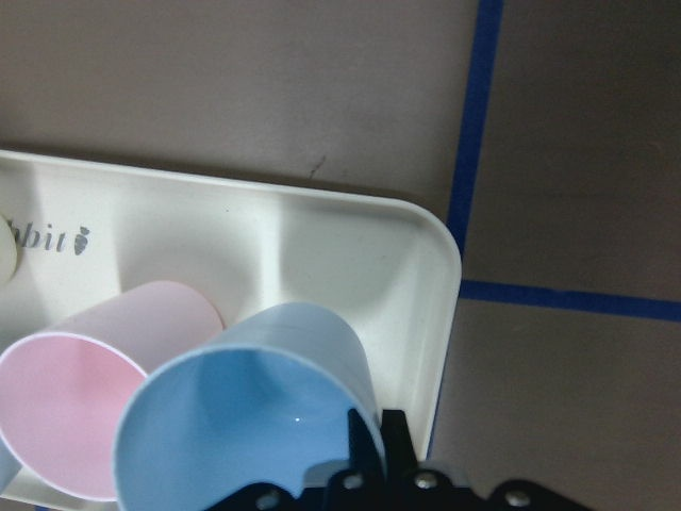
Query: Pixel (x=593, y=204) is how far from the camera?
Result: Roughly 22.5 cm.
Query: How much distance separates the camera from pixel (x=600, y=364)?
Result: Its depth is about 24.8 cm.
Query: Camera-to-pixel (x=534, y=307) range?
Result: 24.3 cm, roughly.
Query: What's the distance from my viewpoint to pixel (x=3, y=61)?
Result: Close to 23.7 cm.
